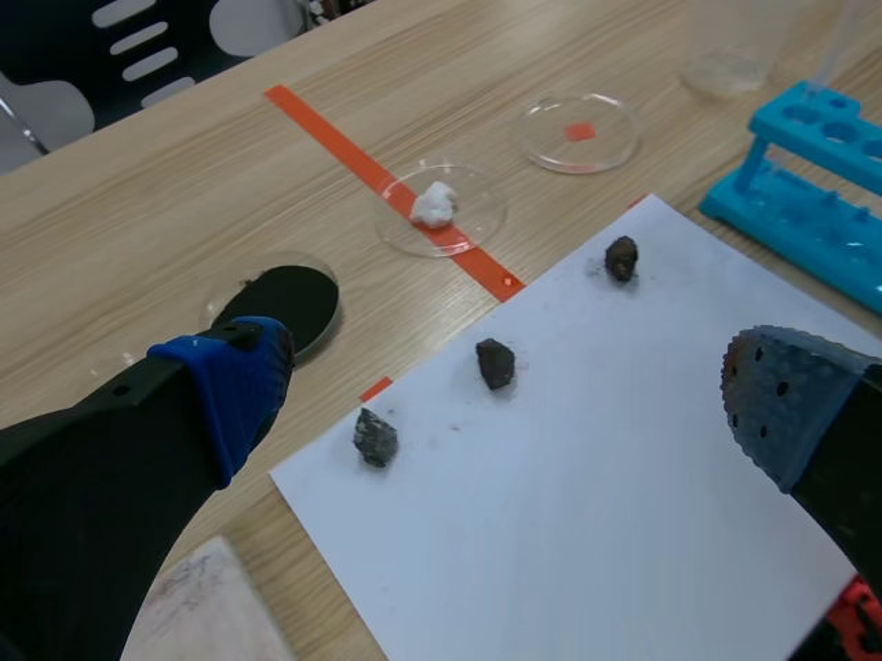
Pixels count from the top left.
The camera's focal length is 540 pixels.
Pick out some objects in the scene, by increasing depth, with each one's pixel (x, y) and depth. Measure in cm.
- white paper sheet: [568, 479], 26.5 cm
- dark rock: [375, 438], 26.6 cm
- dark rock: [496, 362], 28.6 cm
- blue test tube rack: [835, 241], 31.2 cm
- dark rock: [620, 256], 31.7 cm
- black round disc: [305, 299], 33.9 cm
- clear petri dish: [298, 289], 34.5 cm
- red object: [477, 263], 34.8 cm
- white rock: [436, 207], 36.1 cm
- clear petri dish: [483, 210], 37.5 cm
- clear plastic cup: [733, 46], 39.5 cm
- clear petri dish: [590, 132], 41.0 cm
- red object: [576, 131], 41.3 cm
- black chair: [40, 40], 82.5 cm

